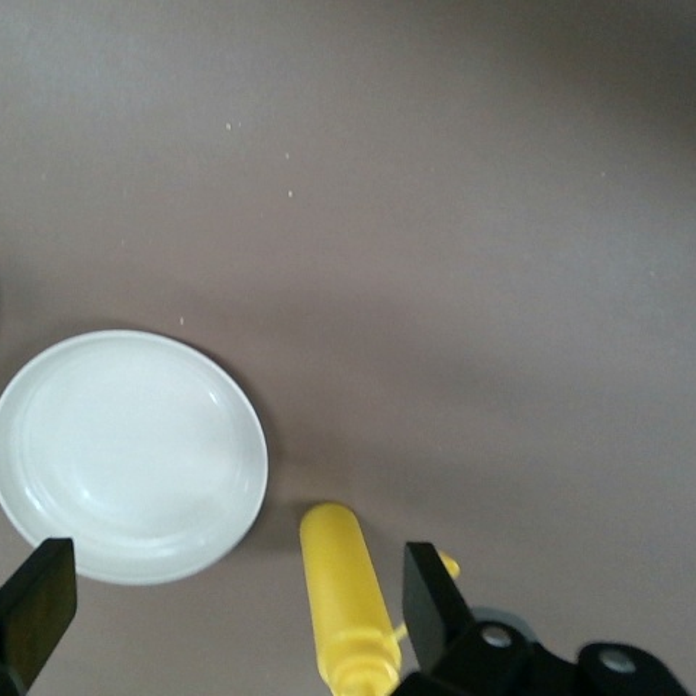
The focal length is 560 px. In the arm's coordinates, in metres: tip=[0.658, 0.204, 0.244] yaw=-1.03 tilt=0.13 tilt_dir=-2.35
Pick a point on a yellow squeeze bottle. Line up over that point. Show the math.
Yellow squeeze bottle: at (354, 634)
Where the gripper would land: (251, 349)
Offset right in the picture: about 0.056 m
Offset up in the picture: about -0.135 m
Picture right, in the arm's axes = (cos(yaw), sin(yaw)) = (cos(-1.03), sin(-1.03)) = (0.515, -0.857)
Picture up, in the arm's axes = (-sin(yaw), cos(yaw)) = (0.857, 0.515)
Move = offset right * picture right + offset up * picture up = 0.056 * (0.515, -0.857) + (-0.135) * (0.857, 0.515) = (-0.087, -0.118) m
Target = tip + move = (0.658, 0.204) + (-0.087, -0.118) = (0.571, 0.086) m
Length of the move = sqrt((-0.087)^2 + (-0.118)^2) = 0.147 m
Lined up before the move (within 0.02 m)? 0.147 >= 0.02, so no
